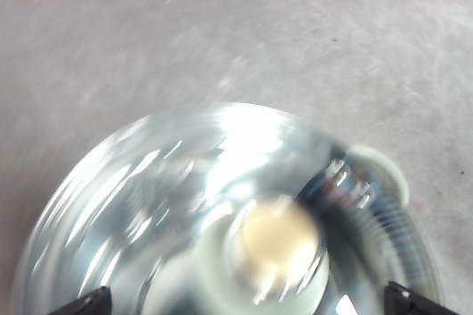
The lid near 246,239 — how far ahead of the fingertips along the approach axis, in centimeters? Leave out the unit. 5.6
